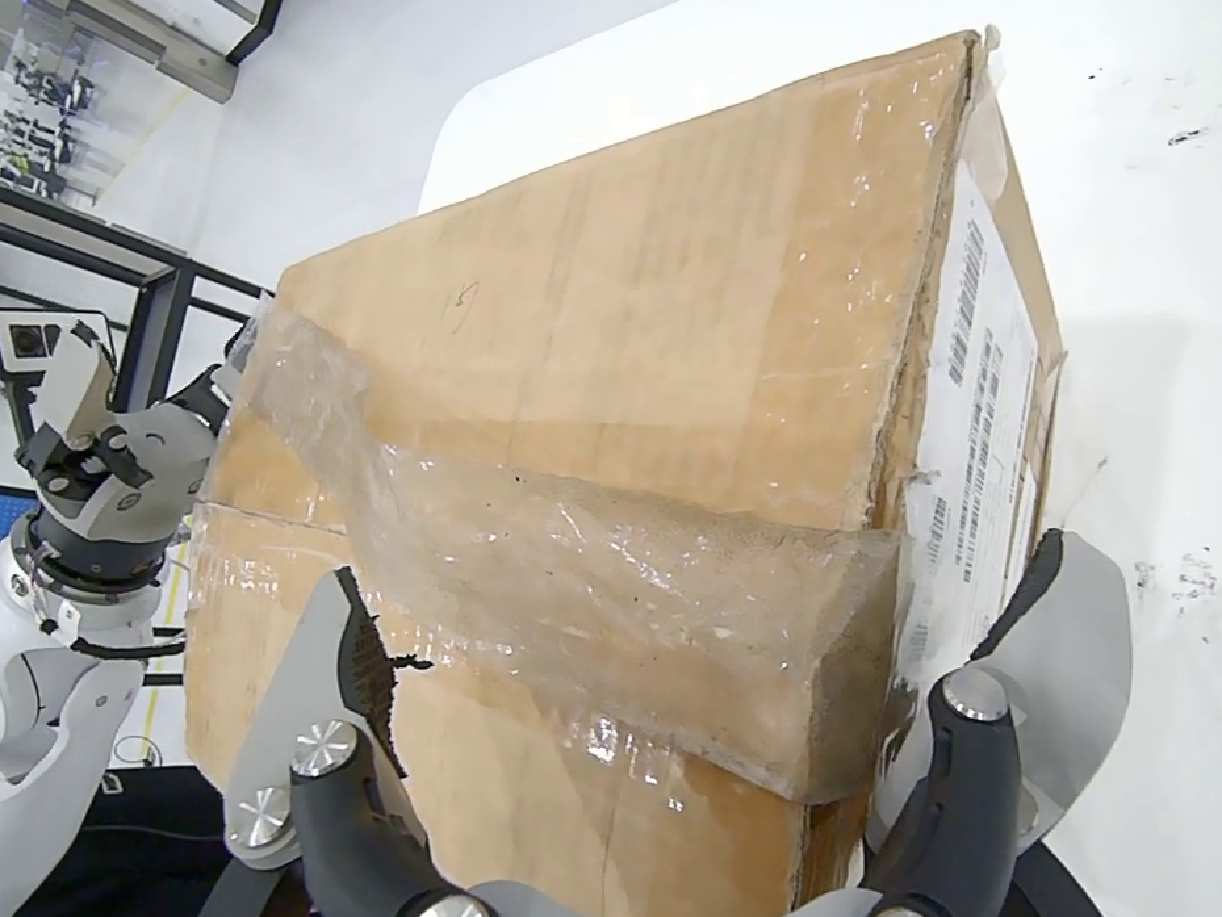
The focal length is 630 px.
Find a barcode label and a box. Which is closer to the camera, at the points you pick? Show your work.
Barcode label: pixel (974, 242), depth ≈ 12.2 cm
Box: pixel (616, 424), depth ≈ 14.8 cm
Compare the depths: 12.2 < 14.8
Closer to the camera: barcode label
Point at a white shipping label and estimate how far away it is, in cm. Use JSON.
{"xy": [967, 493], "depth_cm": 13.8}
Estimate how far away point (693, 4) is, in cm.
39.0
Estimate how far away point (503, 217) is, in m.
0.191
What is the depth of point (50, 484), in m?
0.272
